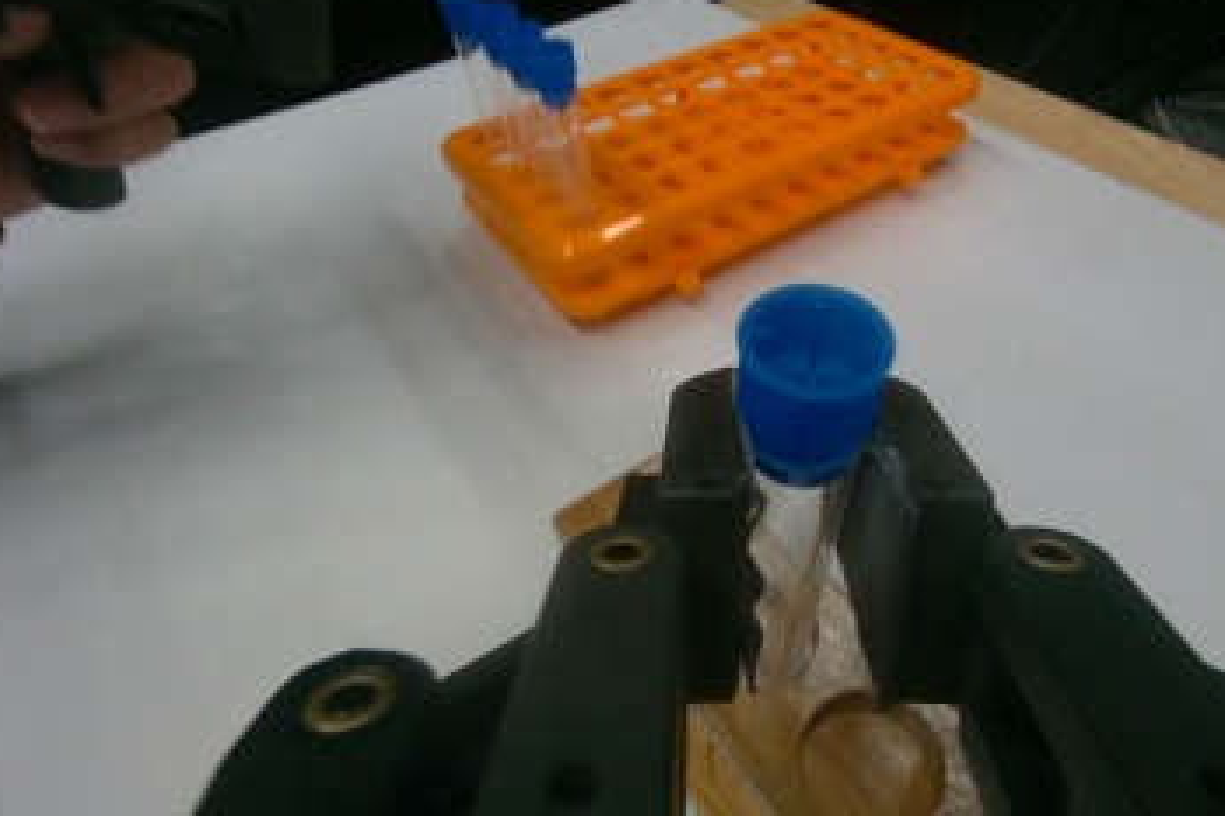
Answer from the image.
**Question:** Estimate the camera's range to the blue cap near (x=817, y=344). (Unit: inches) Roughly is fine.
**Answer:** 3 inches.

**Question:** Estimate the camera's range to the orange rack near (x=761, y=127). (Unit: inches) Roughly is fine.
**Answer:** 14 inches.

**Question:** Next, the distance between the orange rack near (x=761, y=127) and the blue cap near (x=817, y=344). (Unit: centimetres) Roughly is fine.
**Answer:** 30 centimetres or so.

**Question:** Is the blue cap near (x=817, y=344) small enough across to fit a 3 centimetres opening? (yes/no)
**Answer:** Yes

